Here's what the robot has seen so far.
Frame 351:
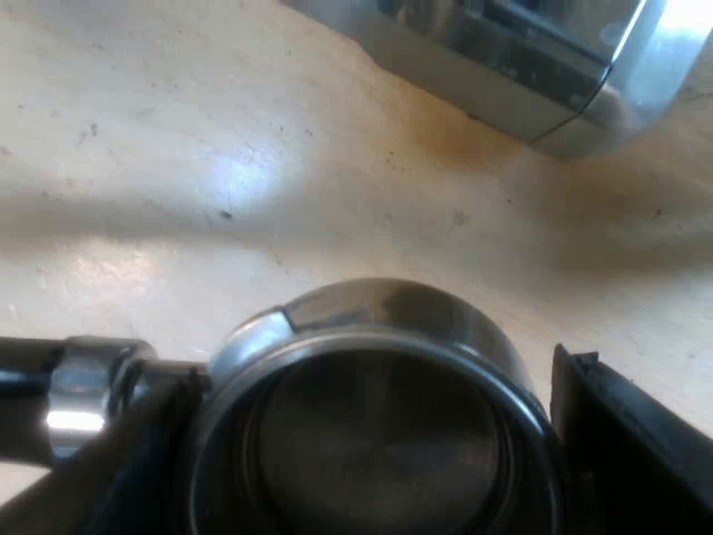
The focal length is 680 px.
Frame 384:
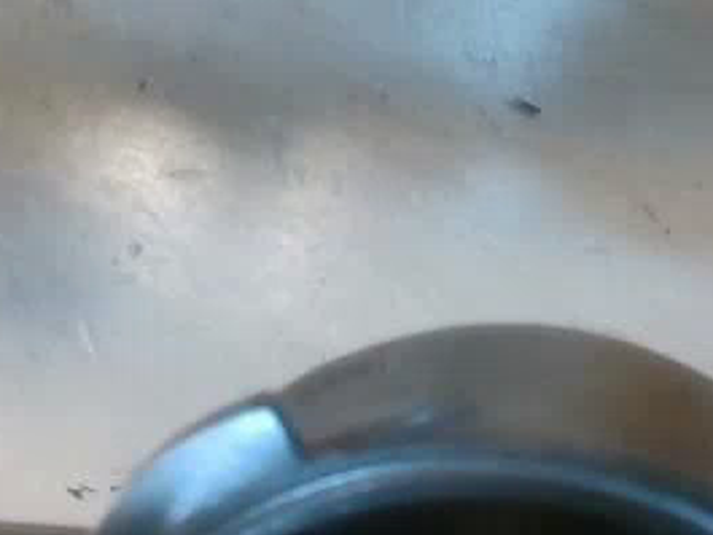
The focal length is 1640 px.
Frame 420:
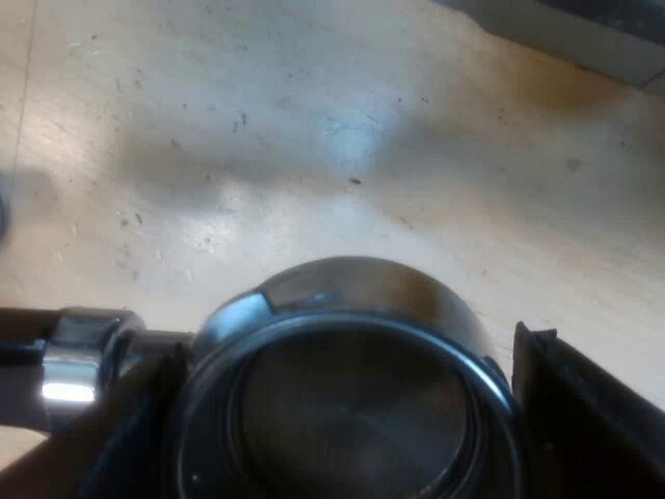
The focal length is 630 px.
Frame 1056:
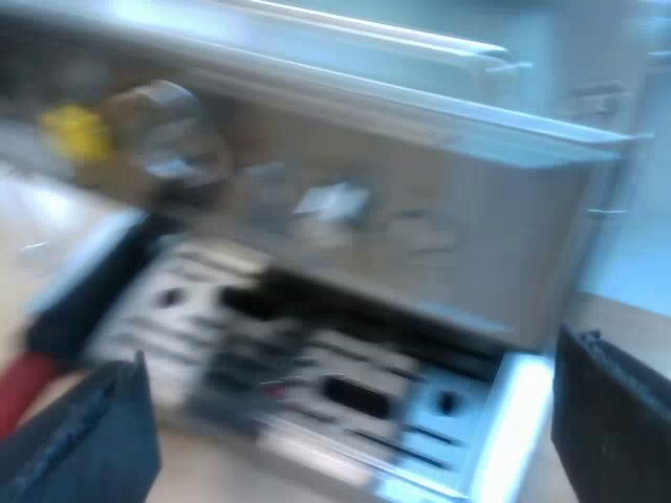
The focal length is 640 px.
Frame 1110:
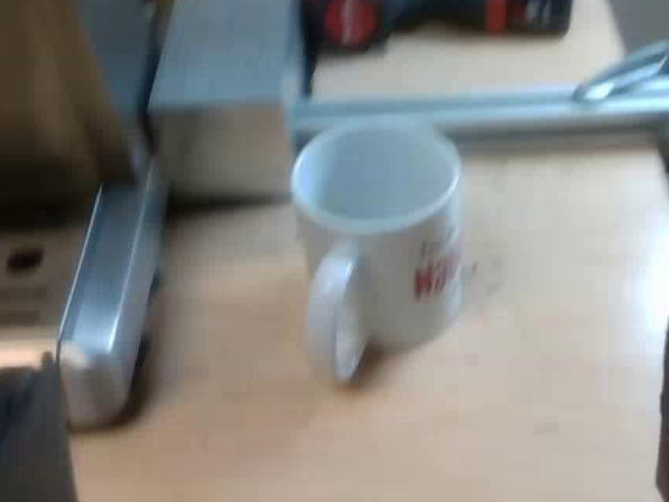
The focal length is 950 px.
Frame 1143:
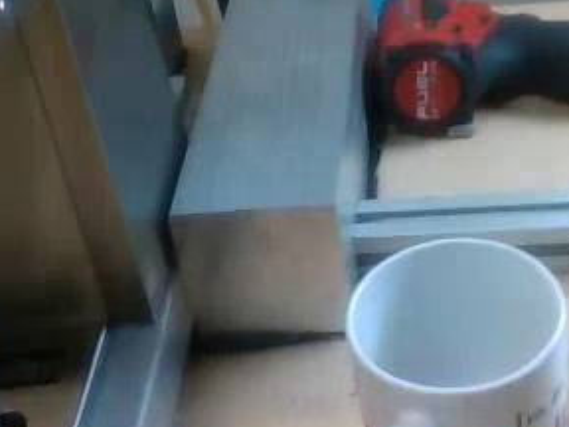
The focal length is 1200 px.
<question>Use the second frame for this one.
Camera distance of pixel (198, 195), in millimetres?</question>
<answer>274 mm</answer>
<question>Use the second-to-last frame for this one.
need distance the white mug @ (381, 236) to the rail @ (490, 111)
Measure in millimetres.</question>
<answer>190 mm</answer>
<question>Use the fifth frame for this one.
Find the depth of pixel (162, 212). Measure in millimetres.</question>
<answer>551 mm</answer>
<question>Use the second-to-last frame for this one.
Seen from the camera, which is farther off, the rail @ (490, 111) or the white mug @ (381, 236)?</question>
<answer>the rail</answer>
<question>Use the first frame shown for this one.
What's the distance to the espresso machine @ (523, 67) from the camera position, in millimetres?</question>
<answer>181 mm</answer>
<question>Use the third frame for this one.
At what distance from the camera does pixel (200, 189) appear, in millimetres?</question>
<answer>274 mm</answer>
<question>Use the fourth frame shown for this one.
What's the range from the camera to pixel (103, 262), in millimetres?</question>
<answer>480 mm</answer>
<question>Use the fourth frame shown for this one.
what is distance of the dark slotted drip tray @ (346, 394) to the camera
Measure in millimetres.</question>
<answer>417 mm</answer>
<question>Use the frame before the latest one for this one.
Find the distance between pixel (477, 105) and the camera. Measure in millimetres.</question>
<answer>590 mm</answer>
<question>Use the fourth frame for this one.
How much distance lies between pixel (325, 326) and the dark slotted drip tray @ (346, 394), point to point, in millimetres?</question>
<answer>56 mm</answer>
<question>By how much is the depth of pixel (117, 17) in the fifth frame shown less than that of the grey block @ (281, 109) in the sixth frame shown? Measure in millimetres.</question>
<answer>84 mm</answer>
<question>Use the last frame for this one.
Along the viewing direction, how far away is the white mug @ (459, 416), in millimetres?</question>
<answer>418 mm</answer>
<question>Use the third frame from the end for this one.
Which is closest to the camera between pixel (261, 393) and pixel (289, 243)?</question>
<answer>pixel (289, 243)</answer>
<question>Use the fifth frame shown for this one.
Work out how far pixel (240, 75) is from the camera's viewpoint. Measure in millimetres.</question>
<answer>553 mm</answer>
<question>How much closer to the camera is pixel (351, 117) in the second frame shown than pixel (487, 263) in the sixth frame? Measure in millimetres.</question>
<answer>207 mm</answer>
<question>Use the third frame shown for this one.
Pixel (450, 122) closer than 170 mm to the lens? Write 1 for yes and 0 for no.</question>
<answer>0</answer>
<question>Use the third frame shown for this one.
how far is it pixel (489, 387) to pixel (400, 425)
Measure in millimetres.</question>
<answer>36 mm</answer>
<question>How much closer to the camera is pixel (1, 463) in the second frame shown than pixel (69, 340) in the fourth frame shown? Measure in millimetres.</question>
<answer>154 mm</answer>
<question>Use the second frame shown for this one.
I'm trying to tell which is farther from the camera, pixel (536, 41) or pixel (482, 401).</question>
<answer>pixel (536, 41)</answer>
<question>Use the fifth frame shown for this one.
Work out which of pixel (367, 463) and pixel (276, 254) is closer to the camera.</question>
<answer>pixel (367, 463)</answer>
